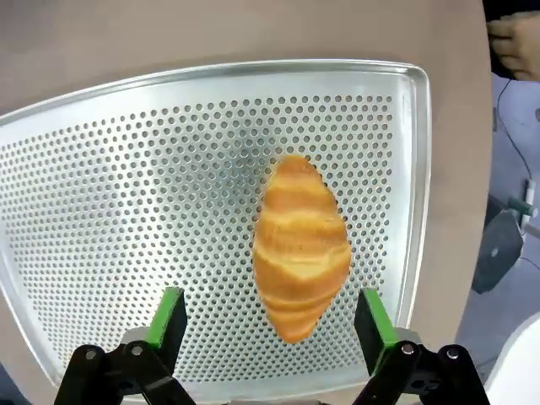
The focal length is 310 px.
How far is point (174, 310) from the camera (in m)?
0.115
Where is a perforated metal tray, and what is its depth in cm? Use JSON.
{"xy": [133, 179], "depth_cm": 21.1}
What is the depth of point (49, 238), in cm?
21.8
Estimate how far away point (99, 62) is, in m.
0.184
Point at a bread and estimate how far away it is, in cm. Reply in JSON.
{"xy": [300, 245], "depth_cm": 18.8}
